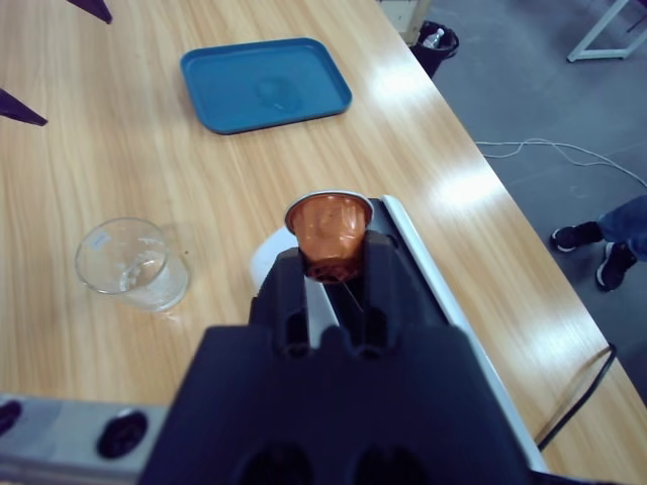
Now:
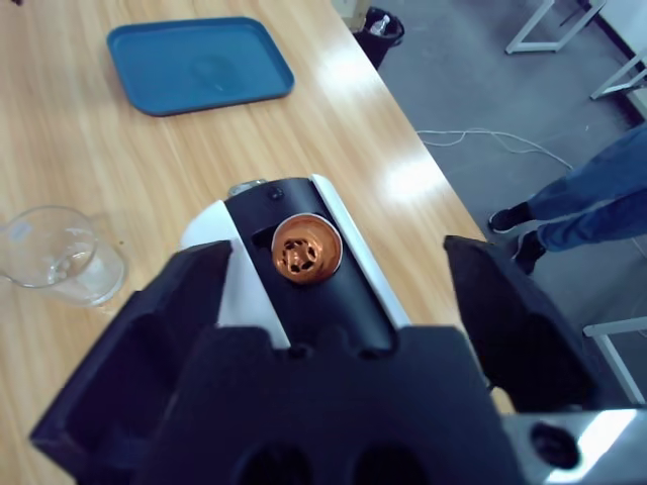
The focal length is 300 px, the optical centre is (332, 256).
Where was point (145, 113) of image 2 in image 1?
[212, 131]
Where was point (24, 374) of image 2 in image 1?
[93, 373]
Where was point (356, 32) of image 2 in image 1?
[411, 46]
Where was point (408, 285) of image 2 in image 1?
[467, 307]
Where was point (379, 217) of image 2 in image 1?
[436, 233]
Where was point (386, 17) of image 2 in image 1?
[440, 30]
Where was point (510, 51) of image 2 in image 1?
[572, 58]
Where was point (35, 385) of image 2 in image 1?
[102, 384]
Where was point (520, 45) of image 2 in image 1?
[583, 53]
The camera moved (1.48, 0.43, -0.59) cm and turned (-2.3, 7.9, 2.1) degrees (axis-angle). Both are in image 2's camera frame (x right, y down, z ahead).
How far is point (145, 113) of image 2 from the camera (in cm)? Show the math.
Match in image 1: (212, 131)
Lens distortion: small
With the camera's turn undone = (212, 131) rotated by (2.3, -7.9, -2.1) degrees = (153, 113)
Shift in x = 153 − 145 = 8 px, too small to triangulate
Depth by eye ≈ 38.6 cm
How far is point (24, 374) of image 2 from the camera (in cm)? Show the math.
Match in image 1: (93, 373)
Lens distortion: too large to triangulate
Depth by eye ≈ 26.3 cm
